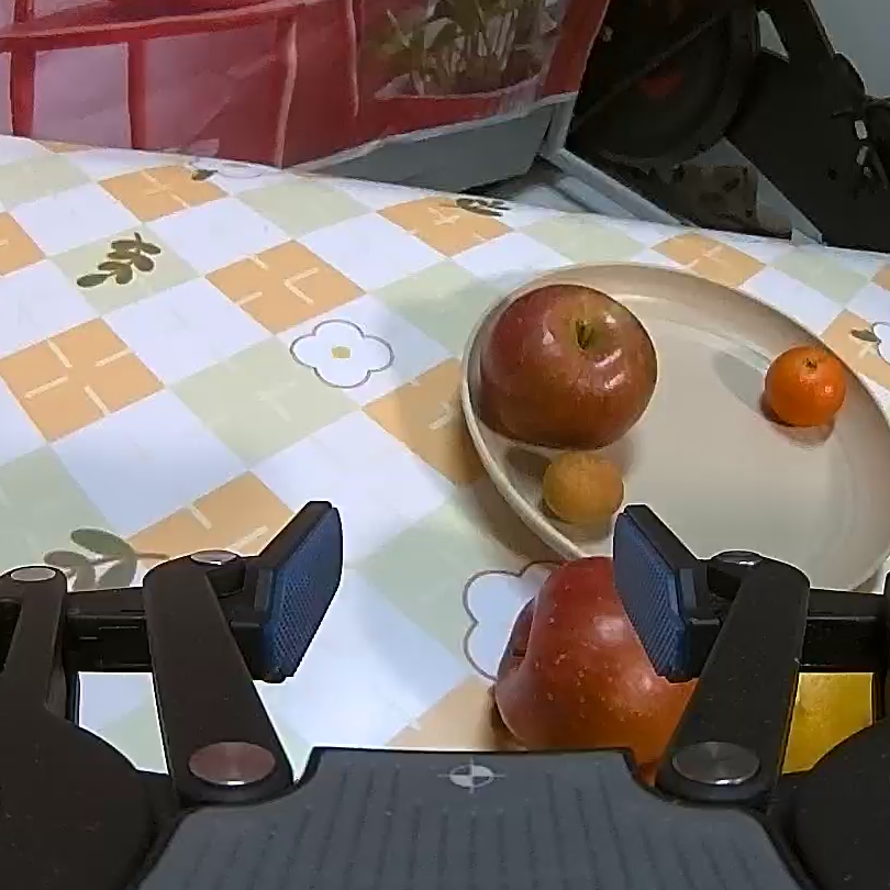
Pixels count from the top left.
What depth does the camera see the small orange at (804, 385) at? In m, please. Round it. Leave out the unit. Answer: 0.35
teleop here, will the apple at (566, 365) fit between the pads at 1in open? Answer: No
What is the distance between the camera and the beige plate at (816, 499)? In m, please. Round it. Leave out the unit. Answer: 0.33
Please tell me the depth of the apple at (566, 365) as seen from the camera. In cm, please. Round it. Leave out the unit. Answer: 29
